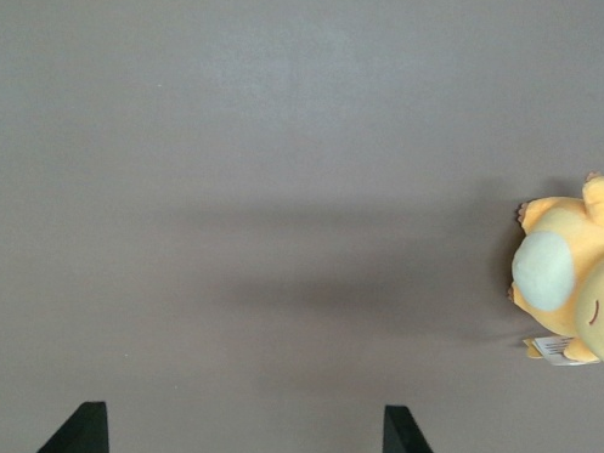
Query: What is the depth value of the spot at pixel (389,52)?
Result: about 52.2 centimeters
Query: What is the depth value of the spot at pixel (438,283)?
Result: about 59.0 centimeters
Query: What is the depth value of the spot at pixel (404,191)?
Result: about 55.9 centimeters
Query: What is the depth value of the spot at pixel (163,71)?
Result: about 52.5 centimeters
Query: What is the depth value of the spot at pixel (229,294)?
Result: about 59.1 centimeters
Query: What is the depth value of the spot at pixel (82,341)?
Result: about 60.6 centimeters
